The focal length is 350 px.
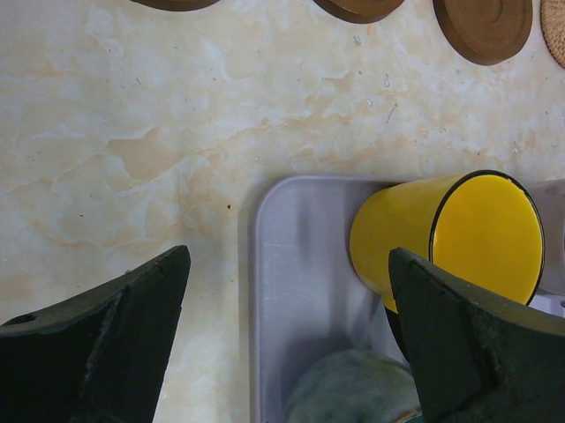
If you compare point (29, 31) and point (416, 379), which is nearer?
point (416, 379)

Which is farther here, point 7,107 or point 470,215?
point 470,215

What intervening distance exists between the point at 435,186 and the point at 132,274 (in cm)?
15.7

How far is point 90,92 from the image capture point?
0.192 meters

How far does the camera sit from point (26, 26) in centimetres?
18.2

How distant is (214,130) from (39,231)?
0.112m

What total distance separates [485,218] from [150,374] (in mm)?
213

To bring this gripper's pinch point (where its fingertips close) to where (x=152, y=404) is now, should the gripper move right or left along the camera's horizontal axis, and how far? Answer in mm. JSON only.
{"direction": "left", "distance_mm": 45}

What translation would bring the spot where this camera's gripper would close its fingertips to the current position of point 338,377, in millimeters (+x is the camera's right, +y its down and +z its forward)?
(28, 73, 41)

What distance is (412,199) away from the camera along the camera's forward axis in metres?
0.199

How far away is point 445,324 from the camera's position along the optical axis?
0.311ft

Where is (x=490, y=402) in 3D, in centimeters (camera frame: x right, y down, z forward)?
(4.5, 4.2, 7.5)

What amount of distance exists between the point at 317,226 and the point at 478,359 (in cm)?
16.6

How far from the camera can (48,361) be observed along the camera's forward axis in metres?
0.065

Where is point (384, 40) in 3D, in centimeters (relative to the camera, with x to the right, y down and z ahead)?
(7.7, -13.5, 26.9)

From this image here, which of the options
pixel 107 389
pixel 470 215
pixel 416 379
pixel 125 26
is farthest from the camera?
pixel 470 215

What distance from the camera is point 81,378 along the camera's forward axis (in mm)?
75

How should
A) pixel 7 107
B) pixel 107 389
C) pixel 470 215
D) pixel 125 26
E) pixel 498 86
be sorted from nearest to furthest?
pixel 107 389 < pixel 7 107 < pixel 125 26 < pixel 470 215 < pixel 498 86

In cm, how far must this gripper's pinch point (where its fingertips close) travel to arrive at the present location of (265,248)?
7.9

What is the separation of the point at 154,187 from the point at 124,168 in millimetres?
19

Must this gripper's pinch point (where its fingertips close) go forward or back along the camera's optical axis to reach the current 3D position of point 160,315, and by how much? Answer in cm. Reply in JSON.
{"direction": "back", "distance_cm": 3.1}

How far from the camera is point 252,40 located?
22.9cm

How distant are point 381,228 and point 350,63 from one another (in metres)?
0.130

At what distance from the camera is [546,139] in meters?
0.341

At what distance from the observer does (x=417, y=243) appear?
0.179m

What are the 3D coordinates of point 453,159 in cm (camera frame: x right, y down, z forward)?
(14.2, -4.5, 29.3)

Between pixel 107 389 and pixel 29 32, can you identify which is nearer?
pixel 107 389
